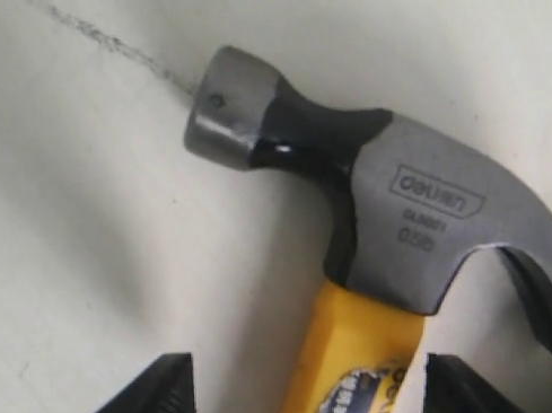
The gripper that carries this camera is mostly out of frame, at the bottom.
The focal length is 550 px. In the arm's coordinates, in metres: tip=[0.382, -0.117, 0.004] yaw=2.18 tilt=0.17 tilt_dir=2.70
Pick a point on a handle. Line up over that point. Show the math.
Handle: pixel (361, 341)
Where the gripper would land: (313, 384)
Error right in the image ~ 0.010 m
Error up in the image ~ 0.010 m
Image right, in the arm's axes = (cos(yaw), sin(yaw)) = (cos(2.18), sin(2.18)) = (-0.572, 0.820)
Image up, in the arm's axes = (-sin(yaw), cos(yaw)) = (-0.820, -0.572)
Move = error right * image right + error up * image up = 0.010 * (-0.572, 0.820) + 0.010 * (-0.820, -0.572) = (-0.014, 0.002) m
New position = tip + move = (0.382, -0.117) + (-0.014, 0.002) = (0.368, -0.115) m
Length of the move = sqrt((-0.014)**2 + 0.002**2) = 0.014 m
Lined up before the move (within 0.02 m)? 0.014 < 0.02, so yes
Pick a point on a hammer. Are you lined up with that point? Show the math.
Hammer: pixel (419, 200)
Where the gripper would land: (313, 384)
Error right in the image ~ 0.021 m
Error up in the image ~ 0.041 m
Image right, in the arm's axes = (cos(yaw), sin(yaw)) = (cos(2.18), sin(2.18)) = (-0.572, 0.820)
Image up, in the arm's axes = (-sin(yaw), cos(yaw)) = (-0.820, -0.572)
Move = error right * image right + error up * image up = 0.021 * (-0.572, 0.820) + 0.041 * (-0.820, -0.572) = (-0.046, -0.006) m
New position = tip + move = (0.382, -0.117) + (-0.046, -0.006) = (0.336, -0.123) m
Length of the move = sqrt((-0.046)**2 + (-0.006)**2) = 0.046 m
Lined up (within 0.02 m)? 0.046 >= 0.02, so no
